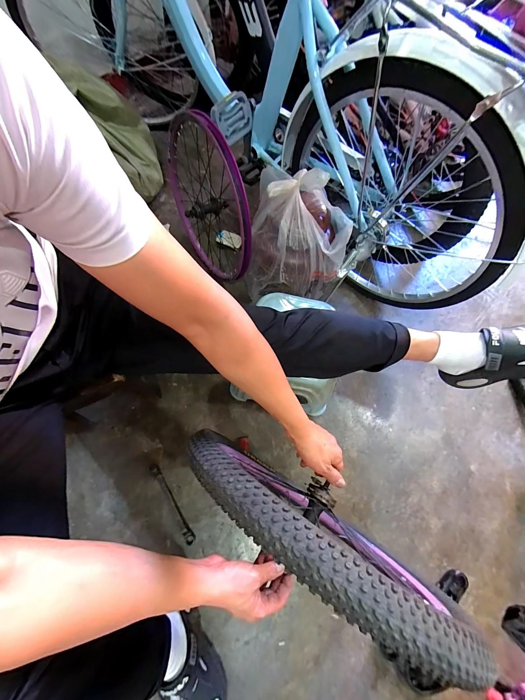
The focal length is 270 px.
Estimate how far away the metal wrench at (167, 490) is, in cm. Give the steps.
Edge pixels: (152, 463), (192, 543)
Real span across the view ≈ 23.0 cm
Apparent span = √((192 - 152)² + (543 - 463)²) = 89 px
Depth = focal length · real span / apparent span = 270 · 23.0 / 89 = 69.8 cm
